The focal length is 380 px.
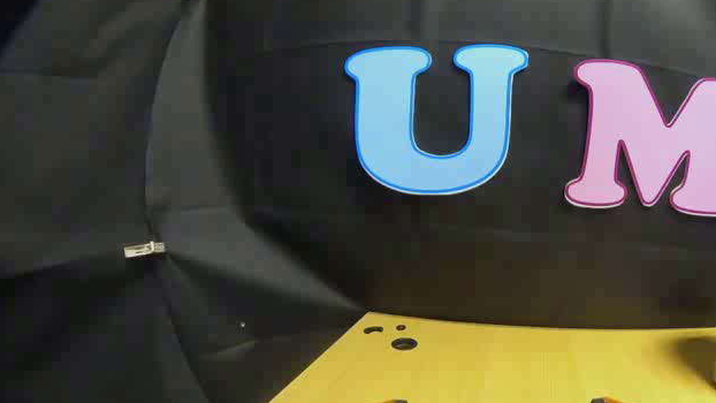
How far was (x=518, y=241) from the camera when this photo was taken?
0.60 m

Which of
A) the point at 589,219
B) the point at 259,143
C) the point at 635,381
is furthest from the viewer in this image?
the point at 259,143

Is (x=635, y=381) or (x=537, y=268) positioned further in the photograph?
(x=537, y=268)

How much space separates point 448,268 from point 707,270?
1.701 ft

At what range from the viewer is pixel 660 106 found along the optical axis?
1.458ft

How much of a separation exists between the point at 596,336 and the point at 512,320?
0.583 ft

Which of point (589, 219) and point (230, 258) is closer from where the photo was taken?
point (589, 219)

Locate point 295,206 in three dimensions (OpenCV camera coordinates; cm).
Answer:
(-13.1, 1.0, 75.8)

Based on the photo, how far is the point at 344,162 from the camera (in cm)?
69.4

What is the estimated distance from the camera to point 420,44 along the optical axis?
0.59 meters

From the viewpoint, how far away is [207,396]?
68.4 cm

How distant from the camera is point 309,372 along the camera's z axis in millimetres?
577

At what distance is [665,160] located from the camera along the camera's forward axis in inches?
17.94

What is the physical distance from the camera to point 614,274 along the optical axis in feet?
1.77

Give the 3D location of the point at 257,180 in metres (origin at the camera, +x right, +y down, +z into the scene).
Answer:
(-0.221, -0.054, 0.780)

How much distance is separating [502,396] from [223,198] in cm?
69.9

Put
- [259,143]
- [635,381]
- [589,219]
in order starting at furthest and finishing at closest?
[259,143]
[589,219]
[635,381]

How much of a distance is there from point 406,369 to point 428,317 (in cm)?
18.6

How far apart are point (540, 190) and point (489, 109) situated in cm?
18.1

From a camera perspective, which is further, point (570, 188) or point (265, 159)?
point (265, 159)

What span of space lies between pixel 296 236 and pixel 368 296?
0.683 feet

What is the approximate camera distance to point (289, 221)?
2.535 ft

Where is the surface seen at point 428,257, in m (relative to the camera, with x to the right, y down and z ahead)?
(0.132, 0.120, 0.679)
